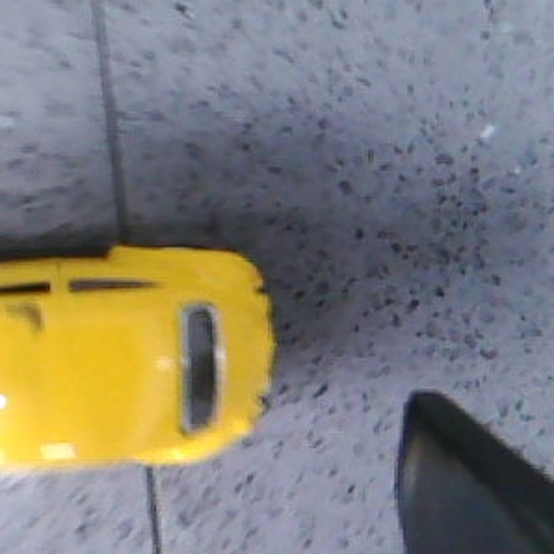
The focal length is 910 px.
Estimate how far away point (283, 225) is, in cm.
21.3
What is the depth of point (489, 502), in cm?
8.7
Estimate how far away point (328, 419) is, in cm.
21.7
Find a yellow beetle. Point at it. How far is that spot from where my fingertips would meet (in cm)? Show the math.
Where the fingertips would meet: at (185, 475), depth: about 11.7 cm
Yellow beetle: at (127, 356), depth: about 16.6 cm
Forward = object depth - fingertip depth = 16.6 - 11.7 = 4.9 cm
Right of the fingertips: about -0.9 cm
Down from the fingertips: about -0.8 cm
Total distance = sqrt(forward^2 + right^2 + down^2) = sqrt(4.9^2 + (-0.9)^2 + (-0.8)^2) = 5.0 cm
